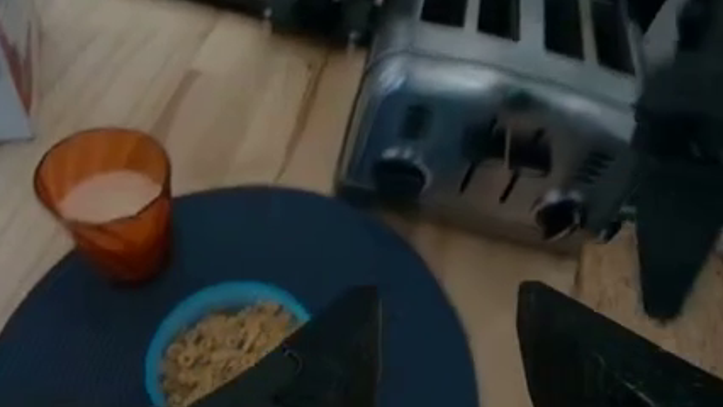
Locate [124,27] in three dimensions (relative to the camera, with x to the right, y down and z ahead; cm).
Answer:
(-27.8, -20.8, 67.8)

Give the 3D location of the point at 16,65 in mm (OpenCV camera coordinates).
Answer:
(-304, -122, 512)

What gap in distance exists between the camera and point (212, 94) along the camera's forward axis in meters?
0.63

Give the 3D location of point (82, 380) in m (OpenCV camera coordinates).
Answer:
(-0.211, 0.135, 0.431)

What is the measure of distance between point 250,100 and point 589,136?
373mm

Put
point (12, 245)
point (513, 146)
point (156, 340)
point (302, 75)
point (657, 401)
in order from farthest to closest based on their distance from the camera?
point (302, 75) > point (12, 245) > point (513, 146) > point (156, 340) > point (657, 401)

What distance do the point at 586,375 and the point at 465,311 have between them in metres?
0.45

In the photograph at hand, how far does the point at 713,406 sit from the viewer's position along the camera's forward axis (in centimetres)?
5.7

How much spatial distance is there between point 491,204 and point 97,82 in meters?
0.44

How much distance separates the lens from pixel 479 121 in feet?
1.46

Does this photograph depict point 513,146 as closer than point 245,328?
No

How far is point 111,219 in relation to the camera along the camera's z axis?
425 millimetres

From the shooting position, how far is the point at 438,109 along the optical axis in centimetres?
44.5

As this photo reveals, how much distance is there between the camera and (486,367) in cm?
48.1

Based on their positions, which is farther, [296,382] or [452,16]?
[452,16]

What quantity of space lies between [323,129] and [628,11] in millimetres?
336

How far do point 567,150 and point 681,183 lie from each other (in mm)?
214

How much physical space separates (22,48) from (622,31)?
22.01 inches

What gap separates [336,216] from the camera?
21.56 inches

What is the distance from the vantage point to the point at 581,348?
74 mm

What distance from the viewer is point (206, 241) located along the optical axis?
0.52m

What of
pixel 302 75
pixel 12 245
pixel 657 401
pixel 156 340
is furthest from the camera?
pixel 302 75

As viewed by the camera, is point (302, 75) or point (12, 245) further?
point (302, 75)
